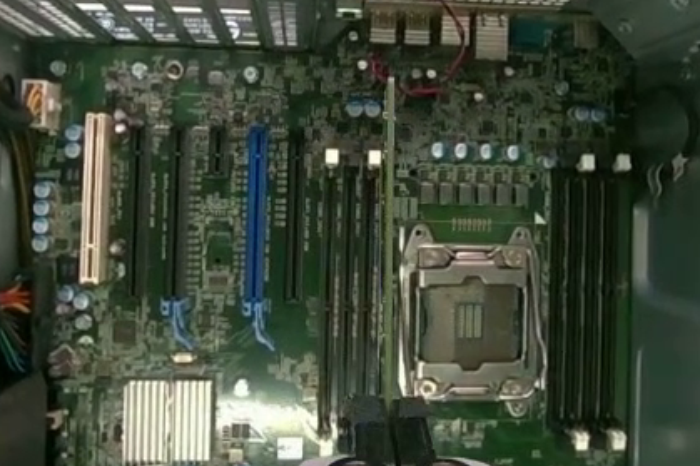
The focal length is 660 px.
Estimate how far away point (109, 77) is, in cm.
34.8
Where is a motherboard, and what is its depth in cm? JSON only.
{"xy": [283, 234], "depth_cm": 35.3}
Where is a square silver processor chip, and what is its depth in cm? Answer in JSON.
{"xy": [473, 346], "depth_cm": 35.7}
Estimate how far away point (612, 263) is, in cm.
36.5
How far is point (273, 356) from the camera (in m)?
0.35
